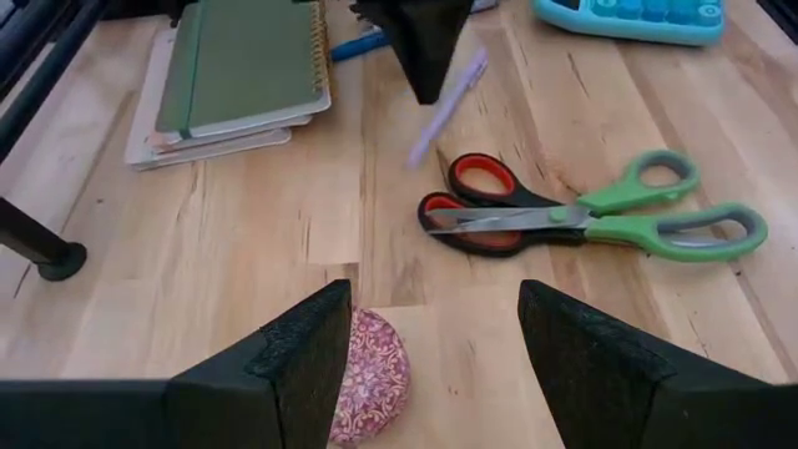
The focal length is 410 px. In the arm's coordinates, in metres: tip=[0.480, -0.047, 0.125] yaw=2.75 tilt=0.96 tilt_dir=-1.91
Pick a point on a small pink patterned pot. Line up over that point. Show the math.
Small pink patterned pot: at (375, 387)
Where the gripper would land: (439, 399)
Error right in the image ≈ -0.028 m
Error up in the image ≈ -0.003 m
Image right, in the arm's axes = (cos(yaw), sin(yaw)) = (cos(2.75), sin(2.75)) = (-0.924, 0.382)
Image up, in the arm's axes = (-sin(yaw), cos(yaw)) = (-0.382, -0.924)
Move = error right * image right + error up * image up = -0.028 * (-0.924, 0.382) + (-0.003) * (-0.382, -0.924) = (0.027, -0.008) m
Target = tip + move = (0.480, -0.047) + (0.027, -0.008) = (0.507, -0.055) m
Length of the move = sqrt(0.027^2 + (-0.008)^2) = 0.028 m
Lined up already (within 0.02 m)? 0.028 >= 0.02, so no
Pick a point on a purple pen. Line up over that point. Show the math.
Purple pen: at (478, 64)
Where the gripper would land: (439, 399)
Error right in the image ≈ 0.048 m
Error up in the image ≈ 0.271 m
Image right, in the arm's axes = (cos(yaw), sin(yaw)) = (cos(2.75), sin(2.75)) = (-0.924, 0.382)
Image up, in the arm's axes = (-sin(yaw), cos(yaw)) = (-0.382, -0.924)
Move = error right * image right + error up * image up = 0.048 * (-0.924, 0.382) + 0.271 * (-0.382, -0.924) = (-0.148, -0.232) m
Target = tip + move = (0.480, -0.047) + (-0.148, -0.232) = (0.332, -0.279) m
Length of the move = sqrt((-0.148)^2 + (-0.232)^2) = 0.275 m
Lined up already (within 0.02 m)? 0.275 >= 0.02, so no
